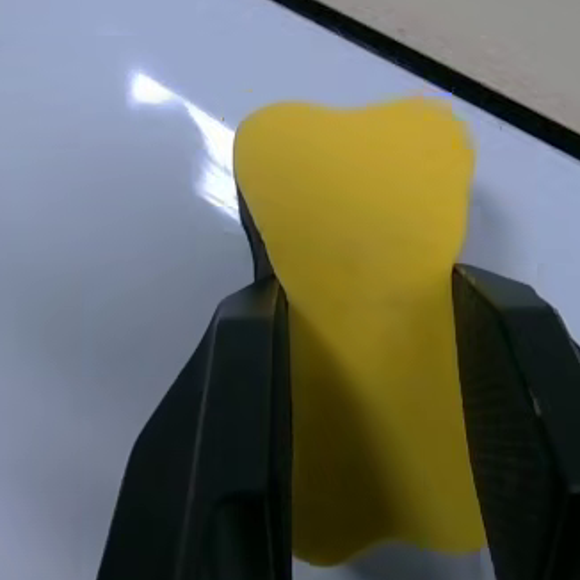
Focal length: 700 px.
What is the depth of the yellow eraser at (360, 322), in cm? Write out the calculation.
Real span ≈ 6.3 cm
Opposite edges: (351, 109), (370, 547)
Span in the image = √((370 − 351)² + (547 − 109)²) = 438 px
Depth = focal length × real span ÷ span in the image = 700 × 6.3 ÷ 438 = 10.1 cm
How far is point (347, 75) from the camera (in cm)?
14.5
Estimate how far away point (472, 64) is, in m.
0.14
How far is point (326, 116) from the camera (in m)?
0.11
